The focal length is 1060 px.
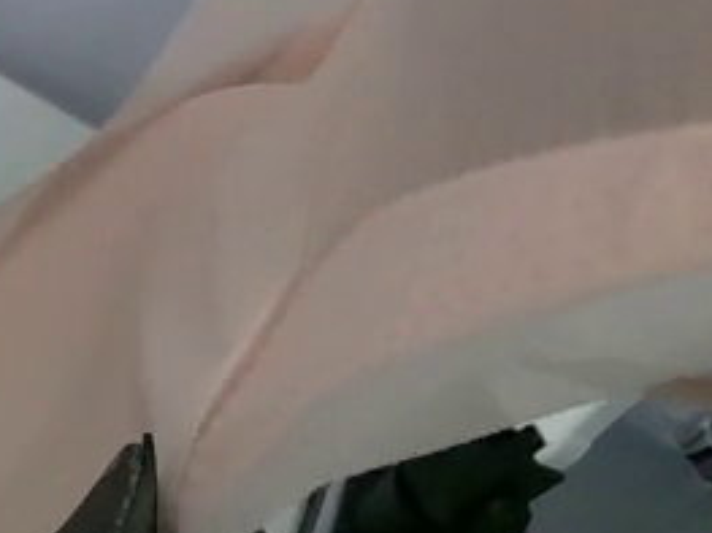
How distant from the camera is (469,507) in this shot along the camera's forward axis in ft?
1.80

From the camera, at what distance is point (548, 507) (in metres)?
0.76

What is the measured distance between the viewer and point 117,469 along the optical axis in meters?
0.13

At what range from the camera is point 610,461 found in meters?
0.84
